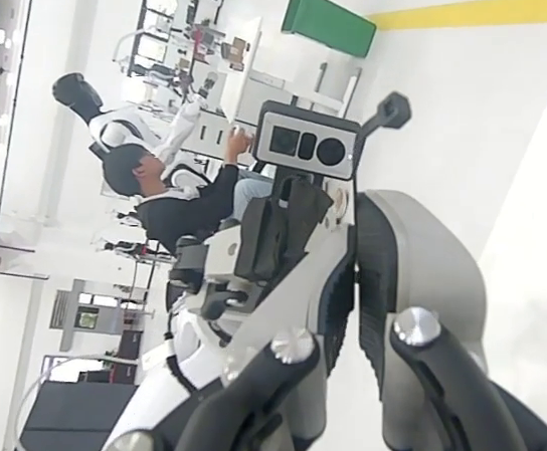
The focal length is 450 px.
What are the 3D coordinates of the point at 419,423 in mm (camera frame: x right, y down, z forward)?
(29, 38, 83)

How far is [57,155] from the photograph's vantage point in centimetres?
726.3

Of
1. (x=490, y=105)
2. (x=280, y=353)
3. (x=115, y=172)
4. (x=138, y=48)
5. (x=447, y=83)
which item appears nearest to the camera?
(x=280, y=353)

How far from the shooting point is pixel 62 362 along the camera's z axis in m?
7.023

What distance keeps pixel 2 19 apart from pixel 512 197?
321.30 inches

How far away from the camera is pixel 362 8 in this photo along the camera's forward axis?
8.873 ft

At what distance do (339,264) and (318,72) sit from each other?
339.6 centimetres

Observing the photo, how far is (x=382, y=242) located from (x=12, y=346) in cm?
819.9

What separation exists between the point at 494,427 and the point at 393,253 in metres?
0.041

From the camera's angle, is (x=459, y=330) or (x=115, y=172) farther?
(x=115, y=172)

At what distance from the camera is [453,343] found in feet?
0.267

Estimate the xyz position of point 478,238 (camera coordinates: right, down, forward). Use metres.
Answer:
(0.647, 0.041, 1.310)

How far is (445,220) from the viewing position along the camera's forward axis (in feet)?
4.880

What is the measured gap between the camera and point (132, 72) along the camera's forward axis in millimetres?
6630

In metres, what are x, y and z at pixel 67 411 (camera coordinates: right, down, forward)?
(-1.897, 1.789, 4.773)

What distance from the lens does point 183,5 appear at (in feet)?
22.301

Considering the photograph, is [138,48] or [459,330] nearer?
[459,330]

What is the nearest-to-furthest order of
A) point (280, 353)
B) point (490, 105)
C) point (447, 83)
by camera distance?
point (280, 353)
point (490, 105)
point (447, 83)

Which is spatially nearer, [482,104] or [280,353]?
[280,353]

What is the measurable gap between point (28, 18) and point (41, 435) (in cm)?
550.8

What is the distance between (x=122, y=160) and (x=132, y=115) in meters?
0.303

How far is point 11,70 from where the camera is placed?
23.349 ft

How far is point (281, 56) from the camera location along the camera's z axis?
169.69 inches
